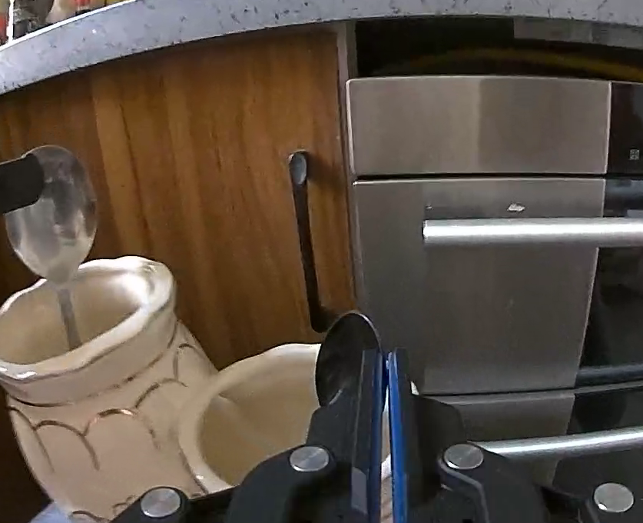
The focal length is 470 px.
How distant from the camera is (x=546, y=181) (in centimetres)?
32.9

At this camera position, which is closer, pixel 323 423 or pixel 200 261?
pixel 323 423

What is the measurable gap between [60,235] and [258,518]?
0.159 meters

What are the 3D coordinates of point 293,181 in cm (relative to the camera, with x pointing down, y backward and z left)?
(-5.9, -34.7, 2.1)

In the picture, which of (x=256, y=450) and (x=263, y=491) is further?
(x=256, y=450)

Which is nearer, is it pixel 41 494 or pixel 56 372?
pixel 56 372

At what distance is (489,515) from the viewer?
0.062 meters

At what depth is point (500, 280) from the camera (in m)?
0.370

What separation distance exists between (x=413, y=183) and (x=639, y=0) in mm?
221

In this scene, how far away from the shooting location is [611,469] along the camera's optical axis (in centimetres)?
42.9

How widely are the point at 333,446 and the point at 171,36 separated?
315 mm

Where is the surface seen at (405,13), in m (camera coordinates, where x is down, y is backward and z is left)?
(-0.161, -0.274, -0.051)

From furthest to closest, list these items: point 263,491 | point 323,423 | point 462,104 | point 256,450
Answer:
point 462,104 > point 256,450 > point 323,423 > point 263,491

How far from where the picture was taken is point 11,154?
0.404 metres

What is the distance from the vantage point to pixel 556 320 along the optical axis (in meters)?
0.376

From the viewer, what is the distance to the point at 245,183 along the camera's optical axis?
1.227 ft

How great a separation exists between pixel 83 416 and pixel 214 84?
280 millimetres

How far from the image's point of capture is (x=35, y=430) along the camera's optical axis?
13.7 centimetres

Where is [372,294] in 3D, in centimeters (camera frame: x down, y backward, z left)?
(2.7, -39.6, -4.2)

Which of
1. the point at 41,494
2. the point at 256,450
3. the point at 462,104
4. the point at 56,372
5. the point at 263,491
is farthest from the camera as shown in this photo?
the point at 41,494

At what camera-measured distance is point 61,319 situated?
184 mm

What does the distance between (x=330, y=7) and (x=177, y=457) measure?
0.273 meters

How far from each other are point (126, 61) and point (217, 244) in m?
0.177
